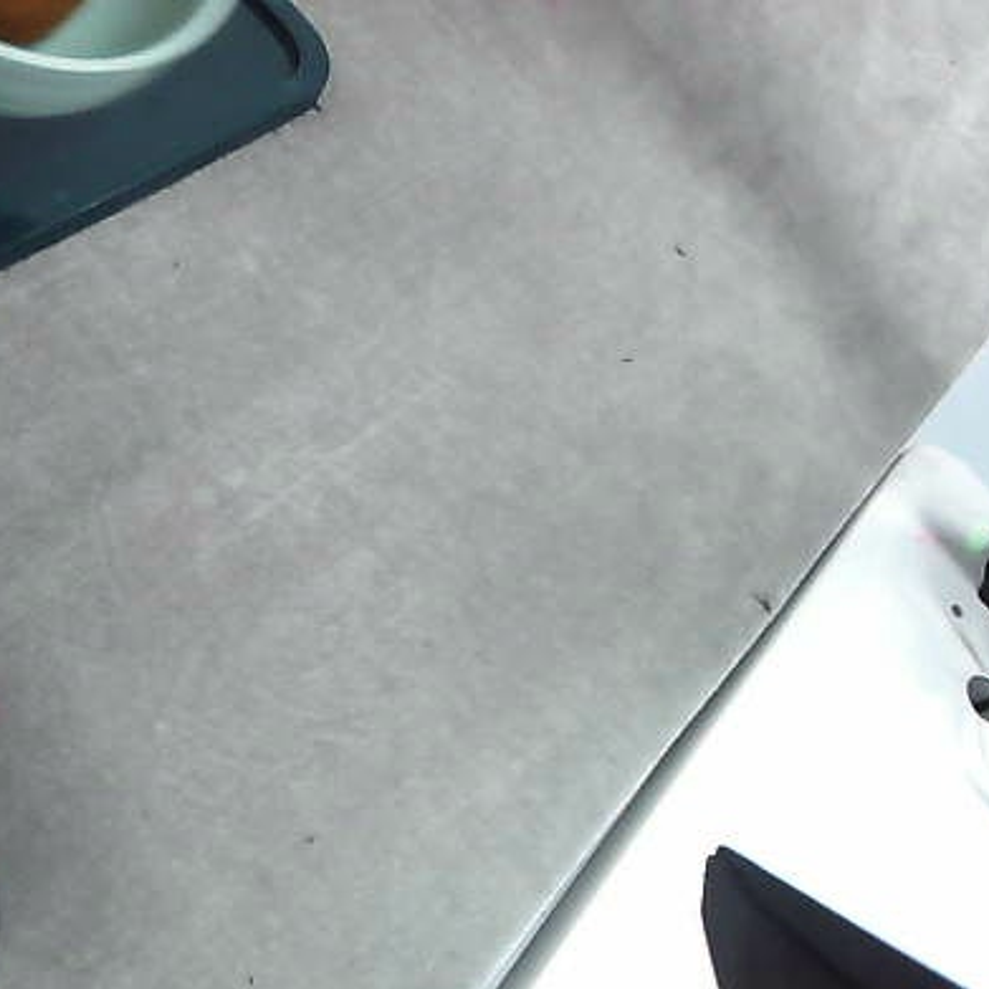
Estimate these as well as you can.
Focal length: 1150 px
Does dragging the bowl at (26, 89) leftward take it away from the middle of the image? yes
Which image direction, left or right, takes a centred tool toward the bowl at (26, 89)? left
